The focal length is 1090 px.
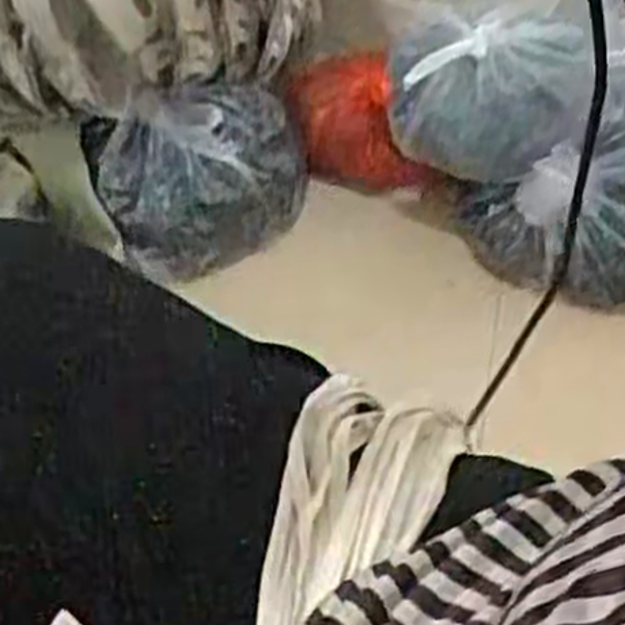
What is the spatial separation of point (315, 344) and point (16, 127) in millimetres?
387

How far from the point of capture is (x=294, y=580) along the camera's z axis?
0.454m

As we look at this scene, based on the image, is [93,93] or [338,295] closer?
[93,93]

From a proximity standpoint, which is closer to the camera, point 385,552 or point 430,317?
point 385,552

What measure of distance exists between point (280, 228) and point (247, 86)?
151mm

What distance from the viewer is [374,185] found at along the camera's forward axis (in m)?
1.209

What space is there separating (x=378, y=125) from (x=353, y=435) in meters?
0.756

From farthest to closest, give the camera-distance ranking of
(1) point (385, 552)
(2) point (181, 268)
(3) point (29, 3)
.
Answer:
(2) point (181, 268), (3) point (29, 3), (1) point (385, 552)

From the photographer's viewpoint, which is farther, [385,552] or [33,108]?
[33,108]

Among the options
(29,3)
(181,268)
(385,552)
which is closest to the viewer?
(385,552)

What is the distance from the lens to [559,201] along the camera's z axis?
3.569 feet

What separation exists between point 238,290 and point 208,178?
14.0 centimetres

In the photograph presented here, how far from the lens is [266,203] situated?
1.174 meters

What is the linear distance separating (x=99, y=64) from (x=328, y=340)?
15.07 inches

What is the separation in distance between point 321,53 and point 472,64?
0.532ft

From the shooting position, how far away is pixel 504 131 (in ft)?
3.658

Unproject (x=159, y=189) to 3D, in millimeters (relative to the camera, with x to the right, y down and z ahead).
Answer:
(-151, -121, 1121)

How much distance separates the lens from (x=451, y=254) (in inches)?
47.96

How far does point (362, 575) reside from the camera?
42.9cm

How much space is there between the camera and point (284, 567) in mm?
462

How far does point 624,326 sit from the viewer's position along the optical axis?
3.576 feet

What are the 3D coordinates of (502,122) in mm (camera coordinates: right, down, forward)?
(192, -191, 1110)

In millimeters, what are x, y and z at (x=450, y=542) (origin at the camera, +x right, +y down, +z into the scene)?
(55, 91, 424)
